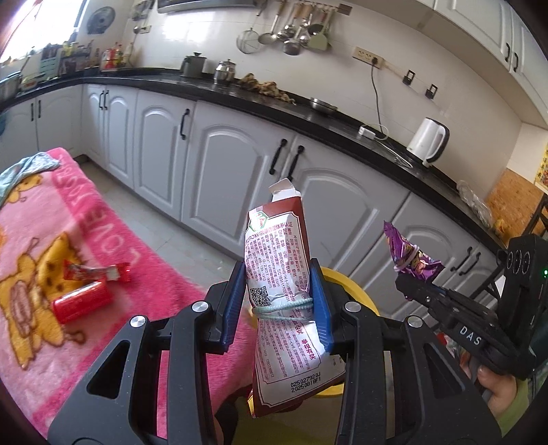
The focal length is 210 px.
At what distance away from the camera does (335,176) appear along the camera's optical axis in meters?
0.621

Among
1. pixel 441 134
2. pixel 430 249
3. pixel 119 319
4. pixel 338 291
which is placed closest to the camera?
pixel 338 291

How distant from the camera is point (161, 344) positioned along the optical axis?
2.45 inches

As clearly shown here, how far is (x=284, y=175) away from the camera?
681mm

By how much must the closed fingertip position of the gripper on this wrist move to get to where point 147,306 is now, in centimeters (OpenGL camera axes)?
(-16.1, -7.8, -8.6)

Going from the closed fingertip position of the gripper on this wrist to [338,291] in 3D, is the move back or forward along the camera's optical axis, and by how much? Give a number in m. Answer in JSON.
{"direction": "back", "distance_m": 0.039}

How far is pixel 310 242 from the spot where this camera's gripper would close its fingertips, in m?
0.657

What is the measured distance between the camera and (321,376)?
77 mm

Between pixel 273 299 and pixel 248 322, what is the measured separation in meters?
0.189

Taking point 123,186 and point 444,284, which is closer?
point 444,284

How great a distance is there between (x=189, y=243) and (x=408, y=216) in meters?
0.986

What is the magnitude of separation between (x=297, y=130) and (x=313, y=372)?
0.607 meters

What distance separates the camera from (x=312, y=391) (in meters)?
0.073

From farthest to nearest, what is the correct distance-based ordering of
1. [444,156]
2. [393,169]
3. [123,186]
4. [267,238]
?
1. [123,186]
2. [444,156]
3. [393,169]
4. [267,238]

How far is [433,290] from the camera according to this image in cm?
13.9

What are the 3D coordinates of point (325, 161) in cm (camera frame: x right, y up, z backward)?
(15.5, 17.2, -61.0)

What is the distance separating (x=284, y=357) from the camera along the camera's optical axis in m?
0.083

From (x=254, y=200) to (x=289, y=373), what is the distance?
71.3 centimetres

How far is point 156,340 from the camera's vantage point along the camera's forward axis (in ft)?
0.203

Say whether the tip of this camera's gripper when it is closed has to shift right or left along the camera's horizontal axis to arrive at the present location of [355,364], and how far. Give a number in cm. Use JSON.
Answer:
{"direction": "right", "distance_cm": 2.4}

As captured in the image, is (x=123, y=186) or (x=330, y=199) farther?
(x=123, y=186)

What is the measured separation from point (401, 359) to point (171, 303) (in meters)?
0.257

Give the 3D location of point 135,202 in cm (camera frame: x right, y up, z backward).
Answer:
(-85.2, 9.7, -109.9)

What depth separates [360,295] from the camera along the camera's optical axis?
1.365 feet

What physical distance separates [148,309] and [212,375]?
0.372 ft

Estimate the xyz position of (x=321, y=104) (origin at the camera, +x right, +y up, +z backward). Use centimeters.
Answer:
(22.2, 53.4, -87.7)

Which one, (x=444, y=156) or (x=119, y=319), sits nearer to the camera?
(x=119, y=319)
